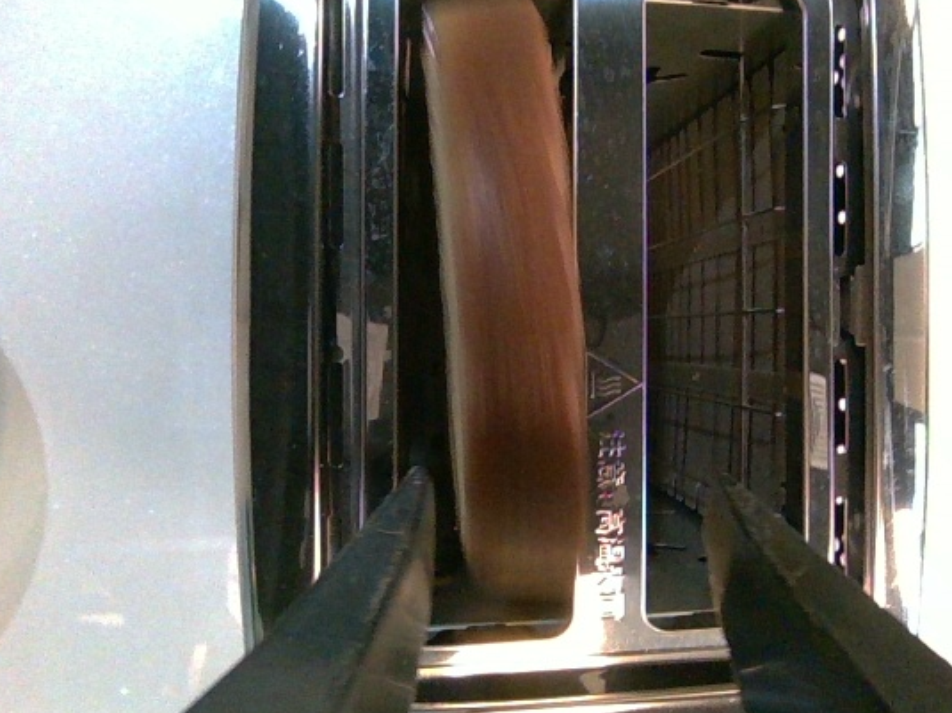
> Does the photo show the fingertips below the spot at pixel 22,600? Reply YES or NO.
NO
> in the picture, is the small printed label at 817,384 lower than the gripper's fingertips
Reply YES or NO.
NO
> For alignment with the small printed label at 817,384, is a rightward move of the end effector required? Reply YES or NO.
YES
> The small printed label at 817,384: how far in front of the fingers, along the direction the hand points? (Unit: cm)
6
